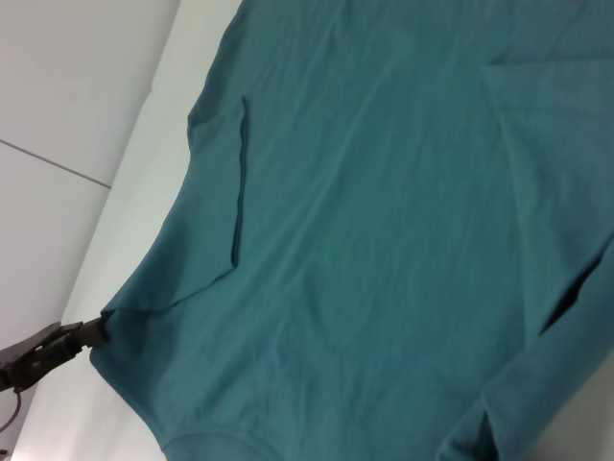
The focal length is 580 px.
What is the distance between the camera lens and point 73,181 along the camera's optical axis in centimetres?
89.7

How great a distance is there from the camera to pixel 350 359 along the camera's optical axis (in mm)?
306

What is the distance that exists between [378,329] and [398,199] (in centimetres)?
7.5

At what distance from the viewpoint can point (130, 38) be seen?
3.112 ft

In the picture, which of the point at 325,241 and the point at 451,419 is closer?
the point at 451,419

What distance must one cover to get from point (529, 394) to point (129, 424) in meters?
0.410

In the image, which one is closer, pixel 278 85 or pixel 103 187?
pixel 278 85

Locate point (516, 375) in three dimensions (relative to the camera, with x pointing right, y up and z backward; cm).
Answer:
(7.7, -5.4, -22.2)

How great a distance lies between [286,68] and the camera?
510 millimetres

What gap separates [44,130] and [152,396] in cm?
54.9

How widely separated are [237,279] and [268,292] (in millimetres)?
52

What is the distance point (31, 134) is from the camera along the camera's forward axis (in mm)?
861

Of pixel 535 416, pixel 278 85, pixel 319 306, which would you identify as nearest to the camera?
pixel 535 416

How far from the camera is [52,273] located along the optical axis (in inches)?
34.54

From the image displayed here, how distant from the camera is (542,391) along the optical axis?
0.701 ft

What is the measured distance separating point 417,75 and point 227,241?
0.213m

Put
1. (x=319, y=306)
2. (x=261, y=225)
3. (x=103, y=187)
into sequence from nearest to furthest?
(x=319, y=306) < (x=261, y=225) < (x=103, y=187)

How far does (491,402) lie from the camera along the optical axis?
225mm

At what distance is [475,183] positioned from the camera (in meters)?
0.283

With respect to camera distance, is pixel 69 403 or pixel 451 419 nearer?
pixel 451 419

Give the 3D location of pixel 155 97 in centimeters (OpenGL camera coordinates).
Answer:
(-23.6, 20.5, -88.4)

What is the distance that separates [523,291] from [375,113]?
17.1cm

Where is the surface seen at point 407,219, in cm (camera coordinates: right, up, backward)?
(5.1, 0.7, -31.3)
